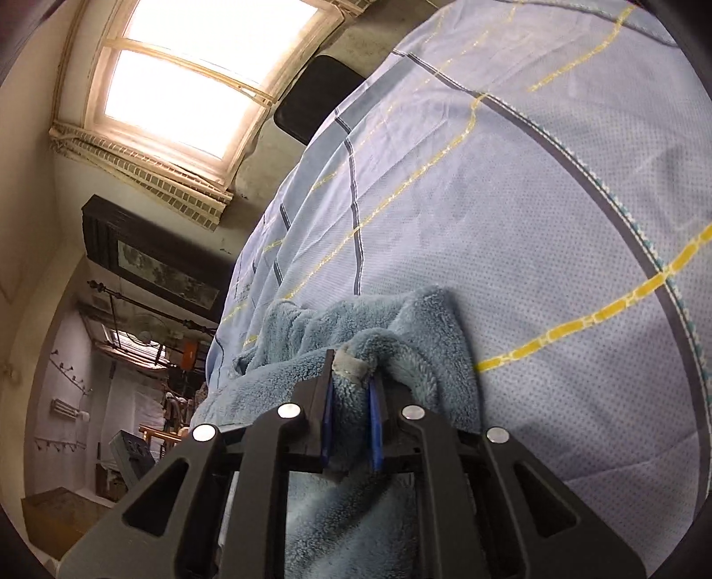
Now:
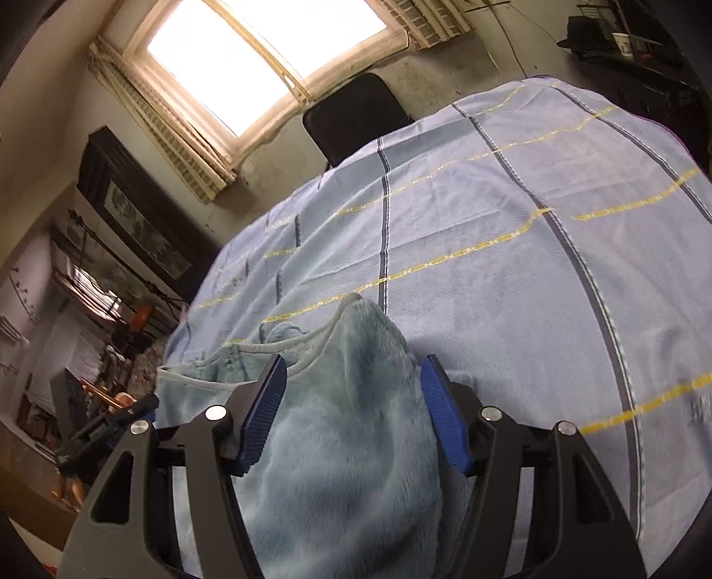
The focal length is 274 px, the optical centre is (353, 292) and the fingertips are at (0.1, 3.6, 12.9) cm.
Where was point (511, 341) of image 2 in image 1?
[482, 236]
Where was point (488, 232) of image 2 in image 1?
[440, 144]
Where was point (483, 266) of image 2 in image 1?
[440, 176]
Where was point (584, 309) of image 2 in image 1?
[556, 173]
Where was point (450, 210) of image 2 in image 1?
[404, 141]
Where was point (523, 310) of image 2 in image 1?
[488, 200]
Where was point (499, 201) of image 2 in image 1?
[443, 111]
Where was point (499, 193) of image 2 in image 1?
[441, 104]
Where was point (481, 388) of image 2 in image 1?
[455, 297]
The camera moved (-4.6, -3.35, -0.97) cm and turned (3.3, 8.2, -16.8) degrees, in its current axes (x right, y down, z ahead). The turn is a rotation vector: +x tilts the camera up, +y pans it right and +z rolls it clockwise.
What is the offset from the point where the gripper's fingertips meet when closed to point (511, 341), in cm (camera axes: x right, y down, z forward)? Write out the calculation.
In image 1: (482, 236)
Lens distortion: too large to triangulate
Estimated depth: about 14.8 cm
Right of the camera: about 9.8 cm
Down from the camera: about 3.1 cm
Offset = (right, down, depth) - fingertips = (9.8, 3.1, 14.8) - (0.1, 3.6, 12.9) = (9.7, -0.5, 1.9) cm
Between the fingers? no
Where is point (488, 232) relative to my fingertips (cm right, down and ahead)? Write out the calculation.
In image 1: (440, 144)
Lens distortion: large, but it mostly cancels out here
With the camera's turn undone = (440, 144) rotated by (-3.3, -8.2, 16.8) degrees = (431, 193)
Parallax in x = 431 - 488 = -57 px
Pixels from centre = 431 - 353 = 78 px
Depth = (focal length * move right - pixels from centre * move ahead) / parallax = (274 * (-4.6) - 78 * (-0.97)) / (-57) = (-1260.4 - (-75.66)) / (-57) = -1184.74 / (-57) = 20.8 cm
Right of the camera: about 11.5 cm
Down from the camera: about -5.0 cm
Offset = (right, down, depth) - fingertips = (11.5, -5.0, 20.8) - (0.1, 3.6, 12.9) = (11.4, -8.6, 7.9) cm
Between the fingers? no
